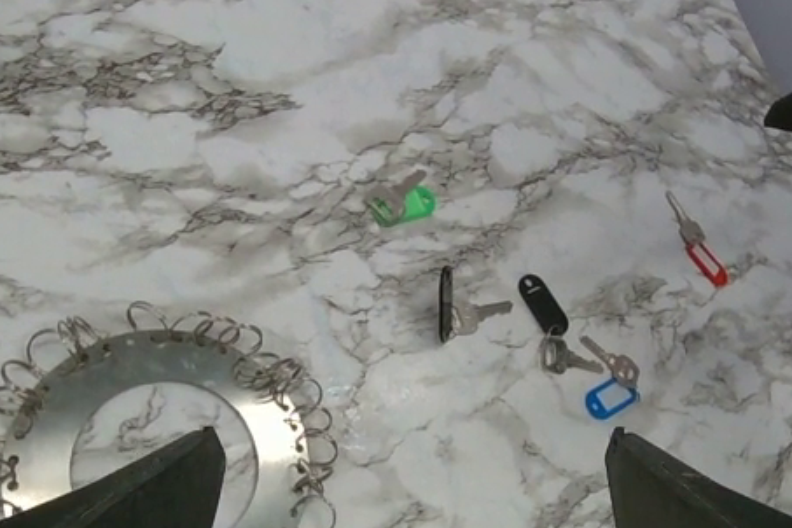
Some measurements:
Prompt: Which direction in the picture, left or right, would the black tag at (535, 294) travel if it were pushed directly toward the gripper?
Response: Left

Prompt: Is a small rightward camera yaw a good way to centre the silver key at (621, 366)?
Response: Yes

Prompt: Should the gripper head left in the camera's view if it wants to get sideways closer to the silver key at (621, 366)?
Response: No

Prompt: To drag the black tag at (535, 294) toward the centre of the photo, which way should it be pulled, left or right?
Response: Left

